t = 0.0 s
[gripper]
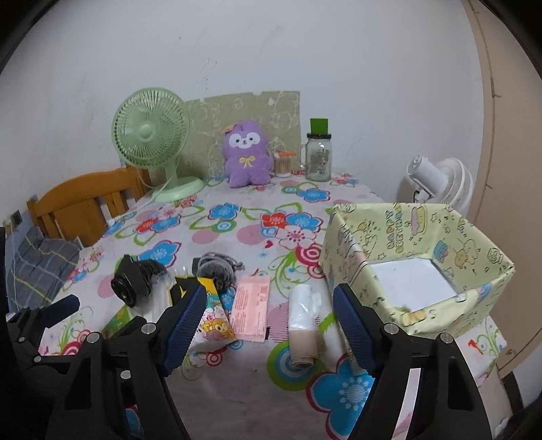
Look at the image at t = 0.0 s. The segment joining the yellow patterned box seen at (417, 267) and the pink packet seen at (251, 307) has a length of 24.1cm.
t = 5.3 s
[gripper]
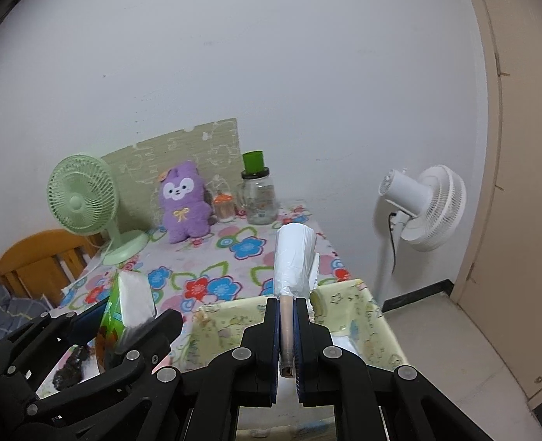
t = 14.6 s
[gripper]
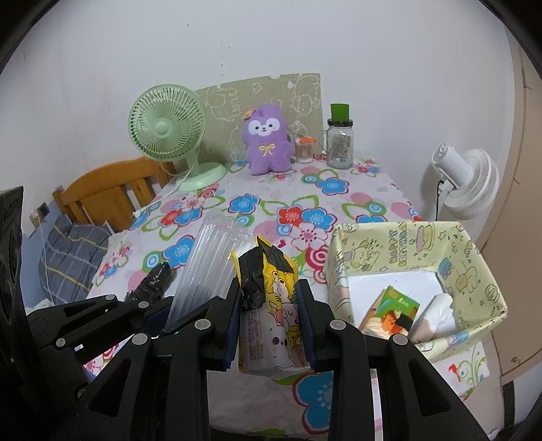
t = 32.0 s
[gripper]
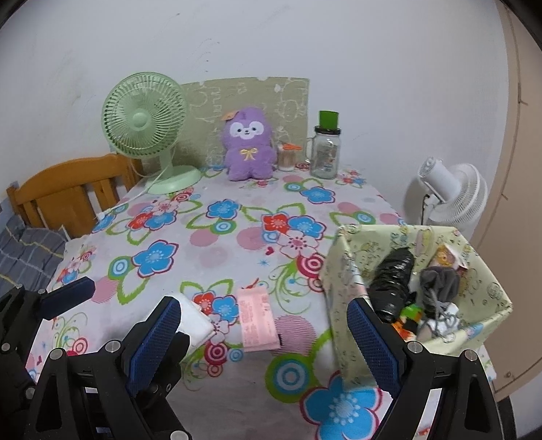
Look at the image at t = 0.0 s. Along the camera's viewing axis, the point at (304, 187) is 55.8cm out.
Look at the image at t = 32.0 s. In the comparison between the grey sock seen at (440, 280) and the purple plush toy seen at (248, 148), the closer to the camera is the grey sock.
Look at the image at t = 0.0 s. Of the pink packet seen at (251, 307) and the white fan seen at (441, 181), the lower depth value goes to the pink packet.
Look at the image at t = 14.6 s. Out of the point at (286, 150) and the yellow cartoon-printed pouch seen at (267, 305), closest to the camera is the yellow cartoon-printed pouch seen at (267, 305).
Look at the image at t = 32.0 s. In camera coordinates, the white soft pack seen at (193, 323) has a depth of 21.8cm.
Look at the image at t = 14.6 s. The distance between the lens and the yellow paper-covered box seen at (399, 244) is 22.9cm.
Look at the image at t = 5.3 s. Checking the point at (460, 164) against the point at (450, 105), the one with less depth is the point at (450, 105).
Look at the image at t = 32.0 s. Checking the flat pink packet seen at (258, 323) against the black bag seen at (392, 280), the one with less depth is the black bag.
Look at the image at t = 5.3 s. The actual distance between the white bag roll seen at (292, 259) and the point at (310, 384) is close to 7.9cm.
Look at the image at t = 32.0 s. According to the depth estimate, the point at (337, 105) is 62.9cm from the camera.
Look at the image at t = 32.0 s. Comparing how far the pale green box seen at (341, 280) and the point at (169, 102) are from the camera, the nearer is the pale green box seen at (341, 280).
